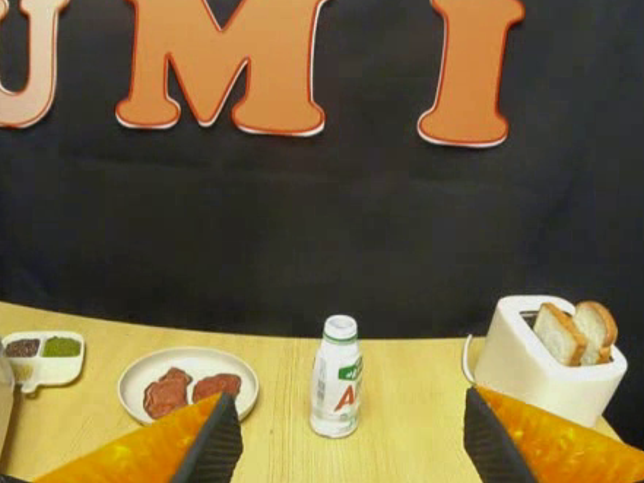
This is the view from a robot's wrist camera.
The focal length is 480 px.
Tell me the distance from the viewpoint to the spot at column 91, row 394.
A: 17.2 cm
B: 31.6 cm
C: 58.1 cm
C
how far between the spot at column 170, row 161 and the spot at column 91, row 394
A: 88.8 cm
B: 43.6 cm
C: 21.4 cm
B
How far is the spot at column 546, row 124 from me, looking through this camera?
A: 24.8 cm
B: 14.8 cm
C: 69.6 cm
D: 41.6 cm
C
does the spot at column 624, row 116 sit further than 200 cm away from the lens
A: No
B: Yes
A
What distance is there between the spot at column 624, row 116 and the spot at column 567, row 92?
A: 3.6 cm
B: 6.8 cm
C: 1.9 cm
D: 13.0 cm
D
Determine whether the spot at column 567, row 92 is positioned at a distance of less than 200 cm from the camera.
A: No
B: Yes
B
Please report the distance between the lens and the spot at column 170, row 161.
A: 158.5 cm
B: 72.6 cm
B
Give me the range from the camera to the spot at column 124, row 0.
A: 28.0 cm
B: 61.4 cm
B
